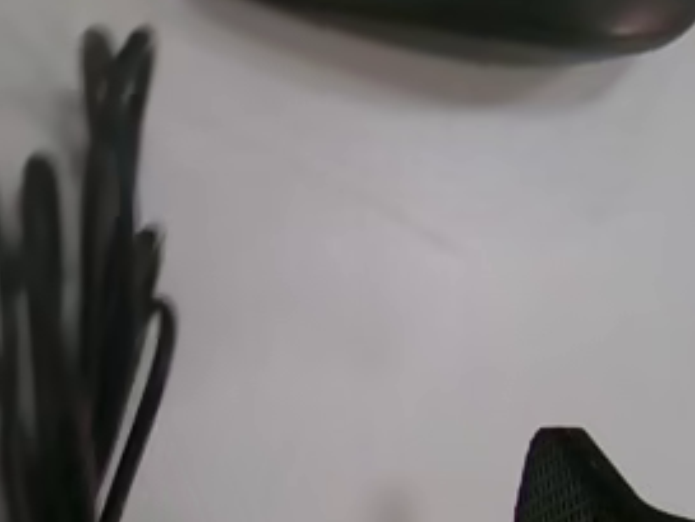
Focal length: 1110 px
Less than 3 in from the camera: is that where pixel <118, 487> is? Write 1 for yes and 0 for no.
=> 0
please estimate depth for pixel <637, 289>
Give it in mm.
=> 239
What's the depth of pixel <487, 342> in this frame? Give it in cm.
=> 21.8
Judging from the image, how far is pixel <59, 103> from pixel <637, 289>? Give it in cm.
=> 12.2
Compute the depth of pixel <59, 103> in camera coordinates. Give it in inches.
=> 7.3
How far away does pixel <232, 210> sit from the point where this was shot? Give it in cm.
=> 19.8
